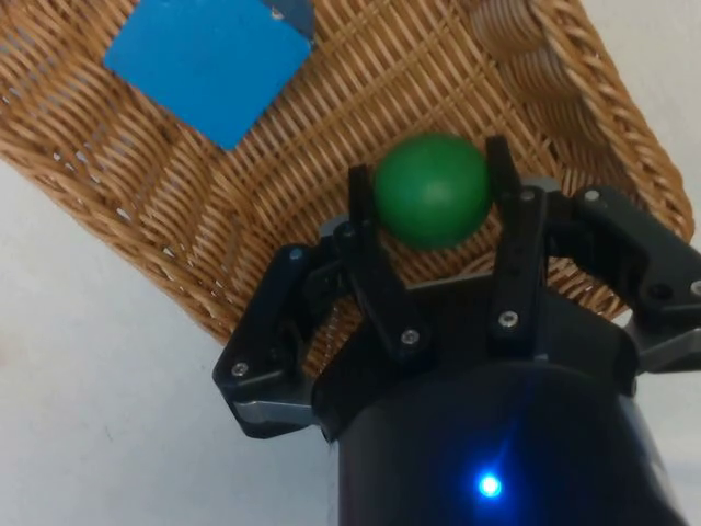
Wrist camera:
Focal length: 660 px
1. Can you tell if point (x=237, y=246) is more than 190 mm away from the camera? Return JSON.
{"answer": true}
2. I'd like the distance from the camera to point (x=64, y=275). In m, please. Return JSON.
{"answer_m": 0.343}
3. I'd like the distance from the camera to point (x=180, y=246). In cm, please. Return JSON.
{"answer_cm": 27.6}
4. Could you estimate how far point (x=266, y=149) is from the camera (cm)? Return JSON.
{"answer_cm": 29.1}
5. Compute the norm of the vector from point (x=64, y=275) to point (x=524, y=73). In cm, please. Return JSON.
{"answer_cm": 24.2}
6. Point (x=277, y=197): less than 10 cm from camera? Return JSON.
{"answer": false}
